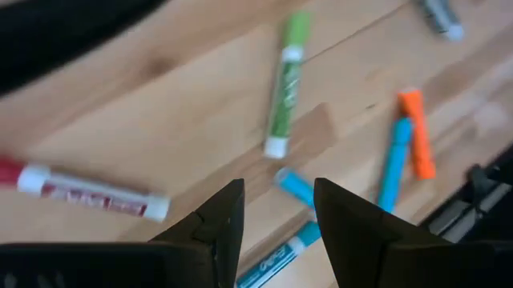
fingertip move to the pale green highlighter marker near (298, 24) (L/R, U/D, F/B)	Right 22 mm, up 77 mm, forward 130 mm.
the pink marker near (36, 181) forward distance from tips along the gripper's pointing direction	47 mm.
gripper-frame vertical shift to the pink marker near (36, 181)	Down 20 mm.
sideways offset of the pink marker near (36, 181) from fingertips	Left 149 mm.
